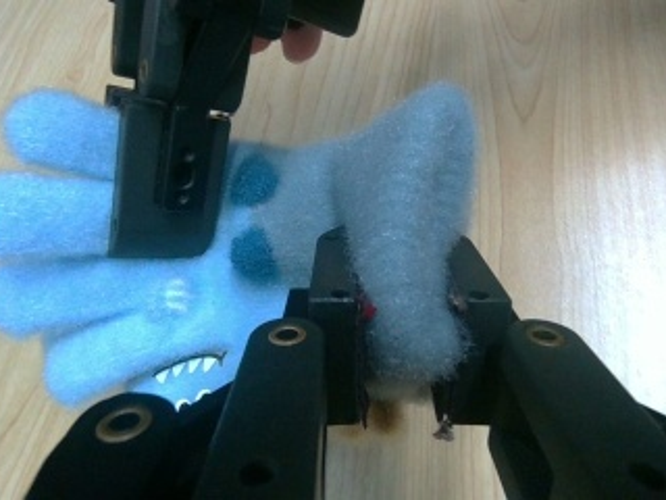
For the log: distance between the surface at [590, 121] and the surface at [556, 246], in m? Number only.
0.061

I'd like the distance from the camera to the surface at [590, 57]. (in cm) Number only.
20.0

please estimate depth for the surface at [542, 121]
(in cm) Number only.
19.4

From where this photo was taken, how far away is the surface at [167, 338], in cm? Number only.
10.1

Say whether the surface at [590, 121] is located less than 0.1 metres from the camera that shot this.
no

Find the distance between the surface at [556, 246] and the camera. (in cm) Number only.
17.1

